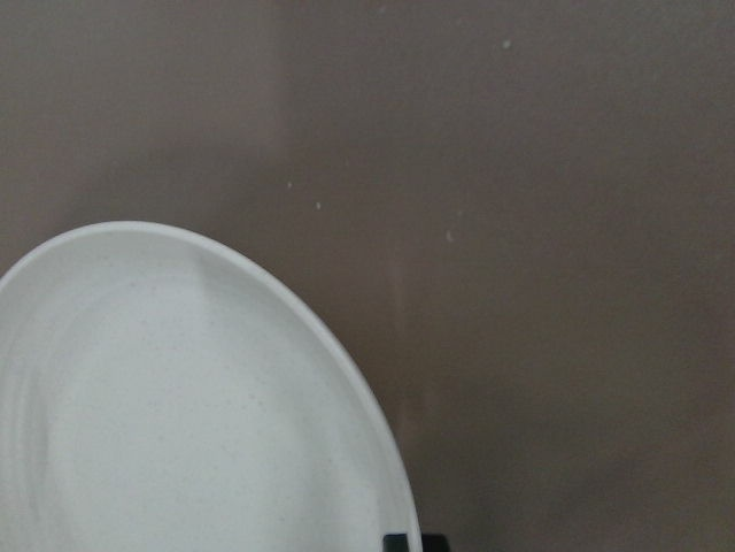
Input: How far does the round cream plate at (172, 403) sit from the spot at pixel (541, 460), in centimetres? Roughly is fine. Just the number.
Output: 14
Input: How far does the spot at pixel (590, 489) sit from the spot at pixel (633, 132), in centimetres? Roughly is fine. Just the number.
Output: 12
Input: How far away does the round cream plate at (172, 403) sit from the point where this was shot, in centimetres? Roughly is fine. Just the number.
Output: 21
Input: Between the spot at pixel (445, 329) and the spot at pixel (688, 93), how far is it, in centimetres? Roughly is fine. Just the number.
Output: 11
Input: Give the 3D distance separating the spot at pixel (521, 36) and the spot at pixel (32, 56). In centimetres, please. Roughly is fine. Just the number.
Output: 21
